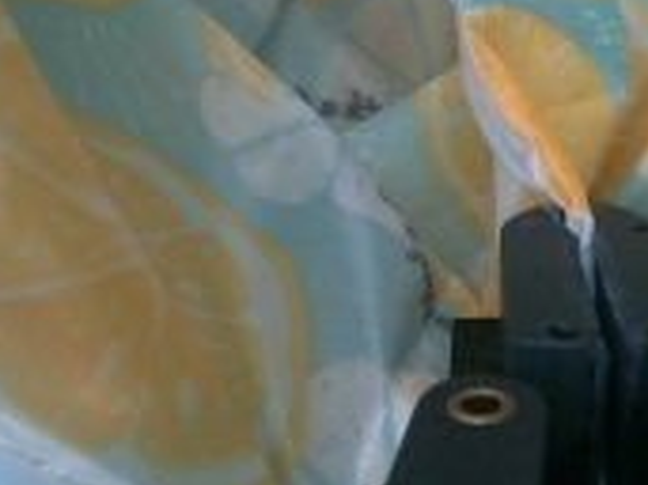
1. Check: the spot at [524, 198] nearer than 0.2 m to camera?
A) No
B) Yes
B) Yes
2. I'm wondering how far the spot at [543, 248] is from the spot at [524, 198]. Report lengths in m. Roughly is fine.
0.02 m
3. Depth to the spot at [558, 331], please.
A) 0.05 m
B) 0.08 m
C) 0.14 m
B) 0.08 m
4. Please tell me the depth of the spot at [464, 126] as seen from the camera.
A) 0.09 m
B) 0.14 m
B) 0.14 m
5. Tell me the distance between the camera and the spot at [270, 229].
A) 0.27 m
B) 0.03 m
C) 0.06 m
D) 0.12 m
D) 0.12 m
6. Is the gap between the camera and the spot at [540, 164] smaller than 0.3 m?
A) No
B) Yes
B) Yes
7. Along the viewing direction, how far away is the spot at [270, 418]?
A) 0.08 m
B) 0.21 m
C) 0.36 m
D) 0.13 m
D) 0.13 m
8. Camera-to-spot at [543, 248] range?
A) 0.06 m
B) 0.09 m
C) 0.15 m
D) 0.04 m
B) 0.09 m
